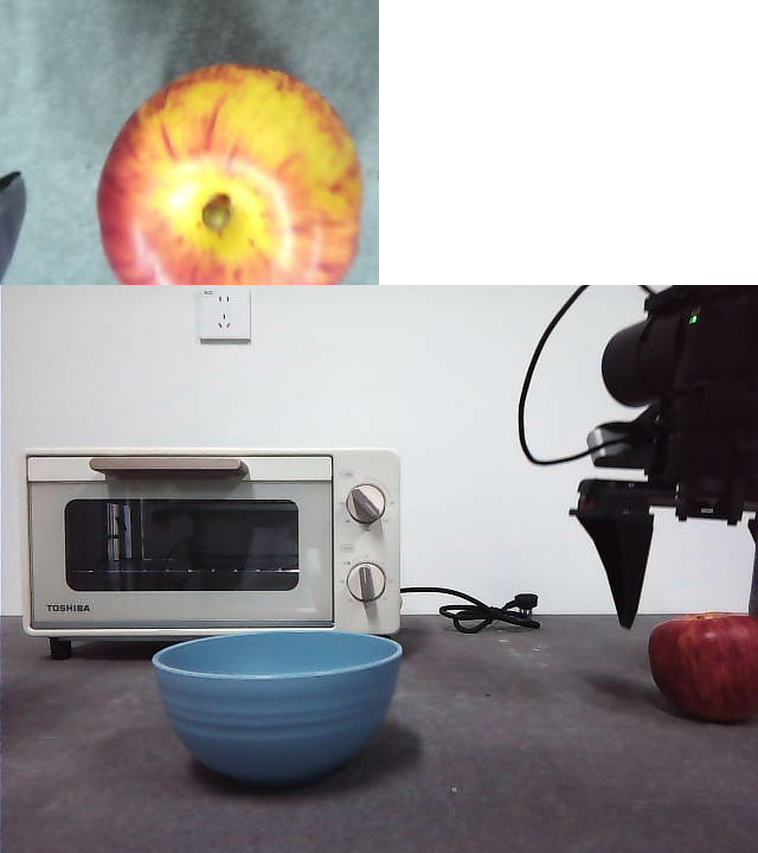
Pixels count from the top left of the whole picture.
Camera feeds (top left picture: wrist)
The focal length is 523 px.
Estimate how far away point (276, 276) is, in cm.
12.2
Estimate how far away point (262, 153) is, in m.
0.12
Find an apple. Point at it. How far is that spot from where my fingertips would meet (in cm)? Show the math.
Where the fingertips would meet: at (212, 185), depth ~ 13.4 cm
Apple: at (229, 199), depth ~ 12.5 cm
Ahead = object depth - fingertip depth = 12.5 - 13.4 = -0.9 cm
Right of the fingertips ~ 0.4 cm
Down from the fingertips ~ 0.1 cm
Total distance = sqrt(ahead**2 + right**2 + down**2) = sqrt((-0.9)**2 + 0.4**2 + 0.1**2) = 1.0 cm
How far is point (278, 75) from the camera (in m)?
0.13
